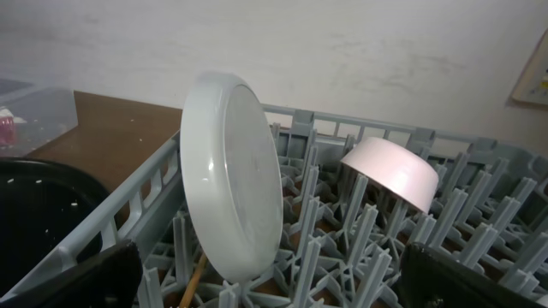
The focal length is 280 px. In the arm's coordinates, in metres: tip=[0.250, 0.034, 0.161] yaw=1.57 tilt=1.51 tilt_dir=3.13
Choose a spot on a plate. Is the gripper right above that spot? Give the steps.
Plate: pixel (232, 188)
Where the gripper would land: below the picture
Offset right in the picture ≈ -0.022 m
Offset up in the picture ≈ 0.082 m
Picture right, in the arm's axes = (cos(yaw), sin(yaw)) = (cos(1.57), sin(1.57)) = (0.001, 1.000)
Picture up, in the arm's axes = (-sin(yaw), cos(yaw)) = (-1.000, 0.001)
Move = offset right · picture right + offset up · picture up = -0.022 · (0.001, 1.000) + 0.082 · (-1.000, 0.001) = (-0.082, -0.022) m
Target = tip + move = (0.250, 0.034) + (-0.082, -0.022) = (0.168, 0.012) m
Distance to move = √((-0.082)² + (-0.022)²) = 0.085 m
Lined up (within 0.02 m)? 0.085 ≥ 0.02, so no
